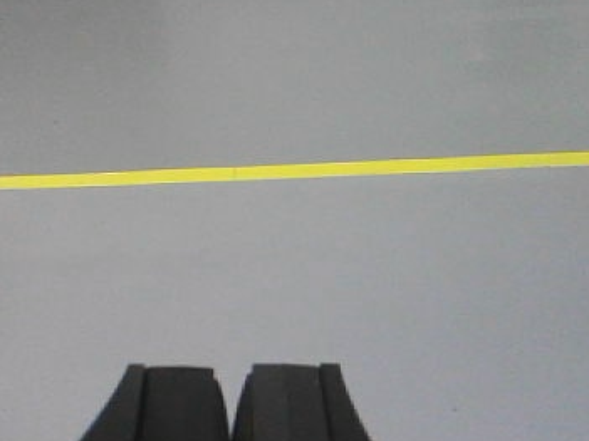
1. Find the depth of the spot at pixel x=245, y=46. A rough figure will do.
92 in
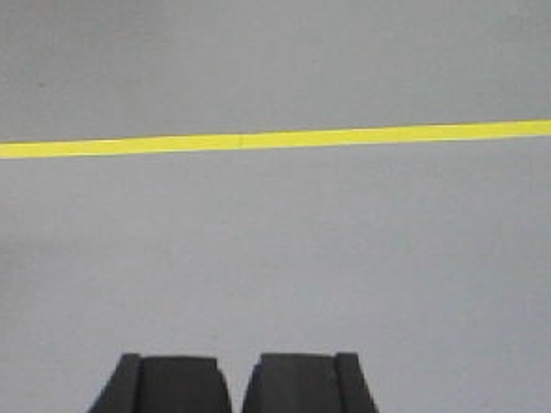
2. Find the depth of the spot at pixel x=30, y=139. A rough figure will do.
73 in
